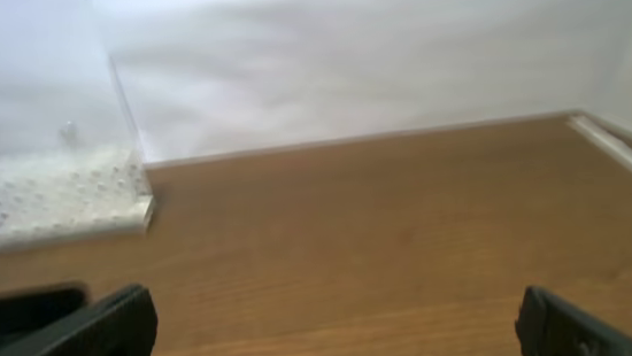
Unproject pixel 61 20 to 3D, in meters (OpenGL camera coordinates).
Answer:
(-0.343, 0.213, -0.533)

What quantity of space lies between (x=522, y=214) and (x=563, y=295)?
0.421 ft

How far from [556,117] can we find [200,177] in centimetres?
63.4

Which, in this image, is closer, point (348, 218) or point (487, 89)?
point (348, 218)

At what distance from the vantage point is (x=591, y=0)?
0.591m

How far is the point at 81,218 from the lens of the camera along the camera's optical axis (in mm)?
464

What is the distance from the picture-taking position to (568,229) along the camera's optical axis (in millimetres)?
393

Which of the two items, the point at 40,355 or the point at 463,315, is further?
the point at 463,315

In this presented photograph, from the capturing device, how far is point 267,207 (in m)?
0.490

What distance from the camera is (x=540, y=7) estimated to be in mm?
585

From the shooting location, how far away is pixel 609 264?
0.341m

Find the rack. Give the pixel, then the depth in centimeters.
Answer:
(54, 195), 44.7 centimeters

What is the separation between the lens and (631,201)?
0.426m

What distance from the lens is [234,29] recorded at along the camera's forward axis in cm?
55.7

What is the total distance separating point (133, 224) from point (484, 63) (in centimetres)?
58.1

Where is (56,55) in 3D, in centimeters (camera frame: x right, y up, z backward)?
(-36.2, 17.1, -55.0)

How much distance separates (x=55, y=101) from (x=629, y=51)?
94.3 cm

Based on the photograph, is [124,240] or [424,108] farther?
[424,108]
